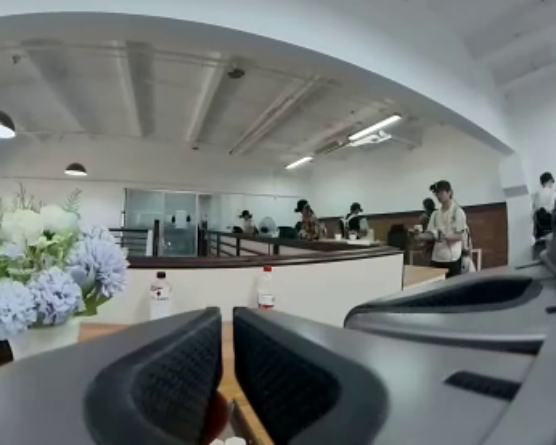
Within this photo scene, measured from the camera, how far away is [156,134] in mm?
4460

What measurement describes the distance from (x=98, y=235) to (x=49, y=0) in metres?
1.447

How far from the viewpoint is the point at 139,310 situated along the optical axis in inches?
29.65

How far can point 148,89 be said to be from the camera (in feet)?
10.337

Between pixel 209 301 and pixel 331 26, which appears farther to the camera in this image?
pixel 331 26

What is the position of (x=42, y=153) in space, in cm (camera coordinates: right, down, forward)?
(-501.7, -140.3, 353.3)

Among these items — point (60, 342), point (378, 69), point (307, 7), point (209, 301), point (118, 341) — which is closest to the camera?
point (118, 341)

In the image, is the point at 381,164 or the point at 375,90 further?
the point at 381,164

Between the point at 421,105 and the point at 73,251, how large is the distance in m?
2.521

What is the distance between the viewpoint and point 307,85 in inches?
129.32

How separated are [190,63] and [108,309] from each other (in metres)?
3.194

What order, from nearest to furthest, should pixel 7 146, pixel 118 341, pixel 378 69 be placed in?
pixel 118 341 < pixel 378 69 < pixel 7 146

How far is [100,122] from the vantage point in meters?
3.755

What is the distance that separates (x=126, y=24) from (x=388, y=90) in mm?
1840

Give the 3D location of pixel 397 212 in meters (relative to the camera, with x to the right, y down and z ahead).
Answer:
(2.416, -0.155, 4.858)

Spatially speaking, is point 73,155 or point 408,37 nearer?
point 408,37

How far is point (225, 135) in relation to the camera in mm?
4961

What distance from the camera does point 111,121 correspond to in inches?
149.95

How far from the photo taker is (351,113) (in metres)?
4.374

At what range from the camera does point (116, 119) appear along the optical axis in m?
3.809

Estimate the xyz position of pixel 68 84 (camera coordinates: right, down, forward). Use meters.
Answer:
(-3.146, -2.115, 2.449)

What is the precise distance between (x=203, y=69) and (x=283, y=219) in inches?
145.09

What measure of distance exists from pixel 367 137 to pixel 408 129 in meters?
0.860
